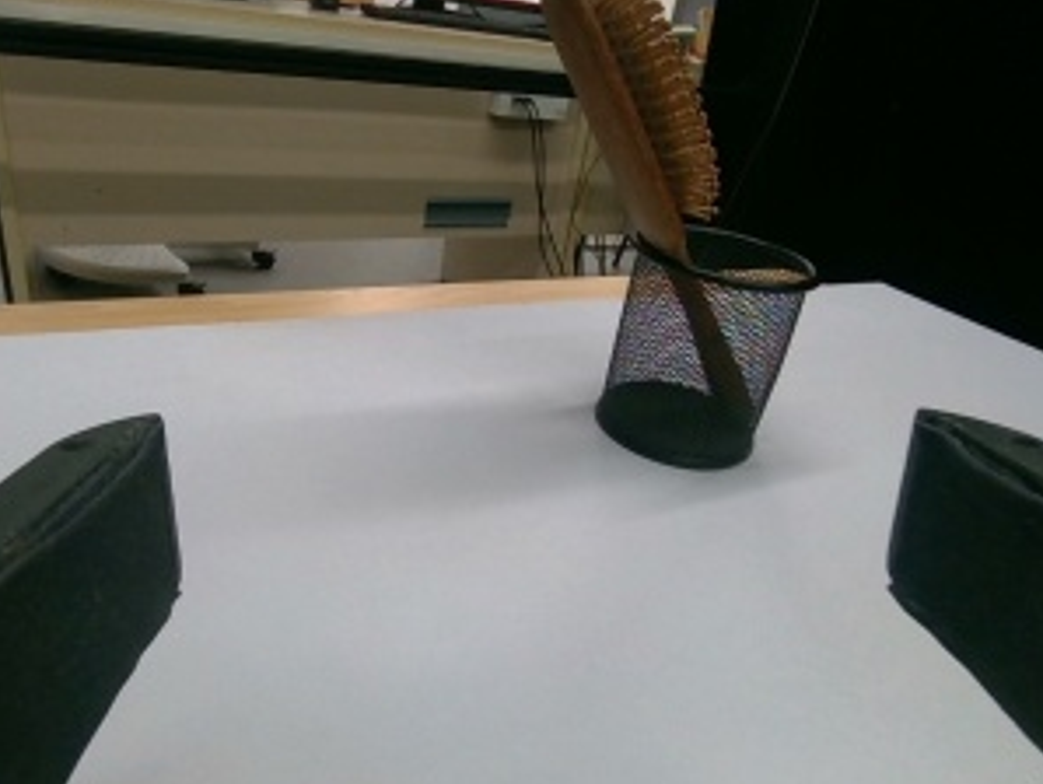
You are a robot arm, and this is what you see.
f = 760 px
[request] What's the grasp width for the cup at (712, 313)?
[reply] 7.6 centimetres or so.
